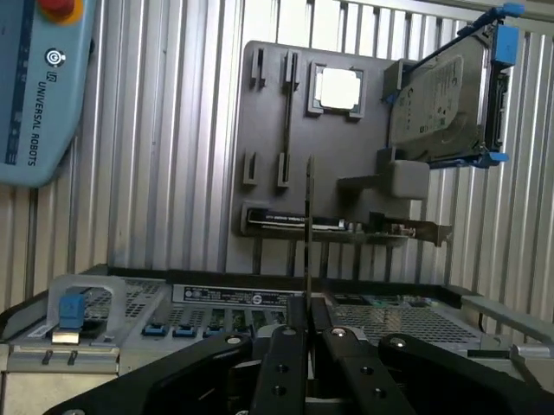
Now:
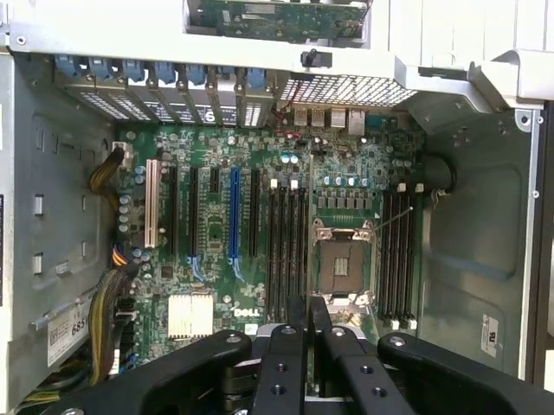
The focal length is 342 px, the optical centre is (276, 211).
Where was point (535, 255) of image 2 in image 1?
out of view
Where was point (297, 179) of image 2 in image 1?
hidden
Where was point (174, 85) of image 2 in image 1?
hidden
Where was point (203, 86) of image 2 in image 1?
hidden
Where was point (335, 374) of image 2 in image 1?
on the gripper
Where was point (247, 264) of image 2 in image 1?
out of view
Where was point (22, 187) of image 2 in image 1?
out of view
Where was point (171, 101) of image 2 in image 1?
hidden
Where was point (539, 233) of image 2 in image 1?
out of view
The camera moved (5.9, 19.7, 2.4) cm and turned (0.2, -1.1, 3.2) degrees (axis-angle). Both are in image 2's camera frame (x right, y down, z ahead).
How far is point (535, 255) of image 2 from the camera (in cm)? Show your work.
Same point in image 1: out of view, so can't triangulate
Depth: about 23.2 cm
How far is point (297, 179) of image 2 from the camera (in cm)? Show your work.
Same point in image 1: hidden, so can't triangulate
Depth: about 35.8 cm
